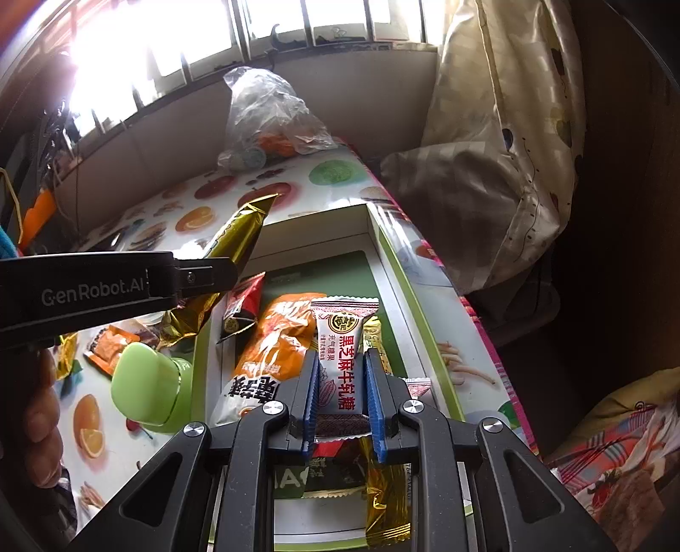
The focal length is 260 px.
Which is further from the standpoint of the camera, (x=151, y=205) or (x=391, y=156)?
(x=391, y=156)

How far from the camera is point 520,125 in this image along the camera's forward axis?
30.9cm

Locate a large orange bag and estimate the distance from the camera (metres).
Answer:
[276,340], 0.165 metres

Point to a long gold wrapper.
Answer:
(387,501)

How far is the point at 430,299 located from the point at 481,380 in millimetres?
75

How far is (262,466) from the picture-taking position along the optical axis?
5.3 cm

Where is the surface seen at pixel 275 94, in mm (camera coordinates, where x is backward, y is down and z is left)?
(-318, -306, 99)

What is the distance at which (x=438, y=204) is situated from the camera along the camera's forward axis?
48.3cm

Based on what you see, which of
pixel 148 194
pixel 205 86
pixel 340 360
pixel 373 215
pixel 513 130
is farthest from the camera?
pixel 148 194

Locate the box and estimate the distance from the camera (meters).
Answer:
(395, 272), 0.185 meters

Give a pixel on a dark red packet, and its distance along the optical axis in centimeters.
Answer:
(242, 306), 18.9 centimeters

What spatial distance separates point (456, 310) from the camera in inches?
7.35

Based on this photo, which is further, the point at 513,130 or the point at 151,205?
the point at 151,205

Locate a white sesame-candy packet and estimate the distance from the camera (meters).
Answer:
(342,361), 0.108 meters

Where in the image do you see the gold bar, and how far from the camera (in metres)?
(238, 238), 0.152 metres

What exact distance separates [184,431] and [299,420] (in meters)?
0.037

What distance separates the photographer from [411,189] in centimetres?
51.7

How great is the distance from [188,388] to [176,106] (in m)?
0.599

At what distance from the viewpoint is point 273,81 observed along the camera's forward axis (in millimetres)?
311

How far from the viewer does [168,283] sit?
0.063 m

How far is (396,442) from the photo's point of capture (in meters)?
0.067

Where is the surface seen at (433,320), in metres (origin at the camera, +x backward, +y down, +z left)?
(-0.185, 0.023, -0.070)

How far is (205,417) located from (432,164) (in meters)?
0.547
